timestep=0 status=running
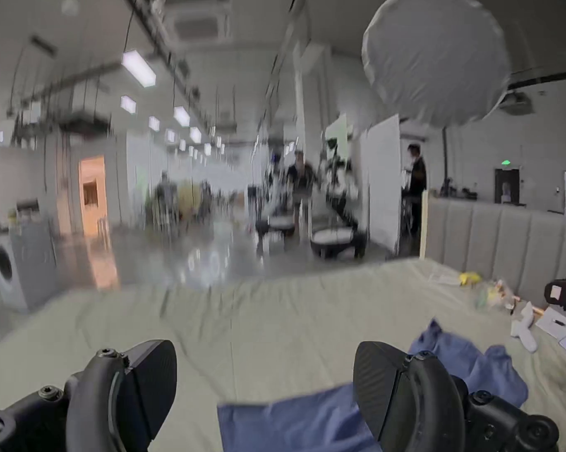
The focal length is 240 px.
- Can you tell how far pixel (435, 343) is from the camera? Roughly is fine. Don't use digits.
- Forty-eight centimetres
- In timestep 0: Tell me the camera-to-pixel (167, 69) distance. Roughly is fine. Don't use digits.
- Three hundred eighty-two centimetres
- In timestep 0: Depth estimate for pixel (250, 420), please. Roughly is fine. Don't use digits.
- Thirty-three centimetres
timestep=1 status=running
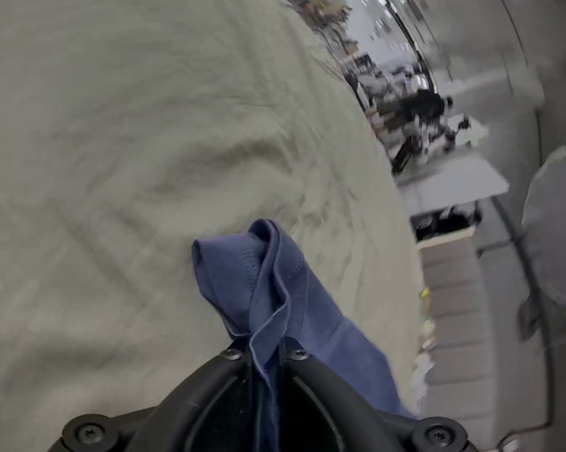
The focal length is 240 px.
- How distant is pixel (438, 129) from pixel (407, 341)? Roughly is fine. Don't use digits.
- Two hundred seventy centimetres
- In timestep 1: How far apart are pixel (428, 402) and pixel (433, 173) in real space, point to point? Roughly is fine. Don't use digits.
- Three hundred forty centimetres
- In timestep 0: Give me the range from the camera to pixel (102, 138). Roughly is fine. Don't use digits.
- Five hundred thirty-seven centimetres
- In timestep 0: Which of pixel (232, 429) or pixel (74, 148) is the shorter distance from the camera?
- Pixel (232, 429)
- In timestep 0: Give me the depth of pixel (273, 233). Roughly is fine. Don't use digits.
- Three hundred ninety-nine centimetres
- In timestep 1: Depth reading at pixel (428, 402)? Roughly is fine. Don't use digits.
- Sixty-seven centimetres
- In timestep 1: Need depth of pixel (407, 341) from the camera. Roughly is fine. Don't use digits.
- Fifty-two centimetres
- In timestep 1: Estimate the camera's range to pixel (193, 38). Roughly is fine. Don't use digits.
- Thirteen centimetres
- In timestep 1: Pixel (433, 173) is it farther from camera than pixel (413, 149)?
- Yes
